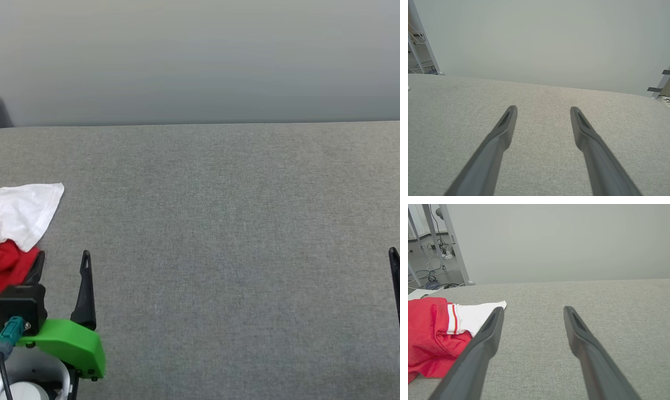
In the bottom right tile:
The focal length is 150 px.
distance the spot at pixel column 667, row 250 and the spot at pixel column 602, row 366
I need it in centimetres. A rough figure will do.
Around 80cm
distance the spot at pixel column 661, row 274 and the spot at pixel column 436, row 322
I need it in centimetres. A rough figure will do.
Around 87cm
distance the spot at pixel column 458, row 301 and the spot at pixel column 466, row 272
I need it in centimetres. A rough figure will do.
Around 36cm
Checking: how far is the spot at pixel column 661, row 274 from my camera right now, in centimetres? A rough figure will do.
Around 70cm
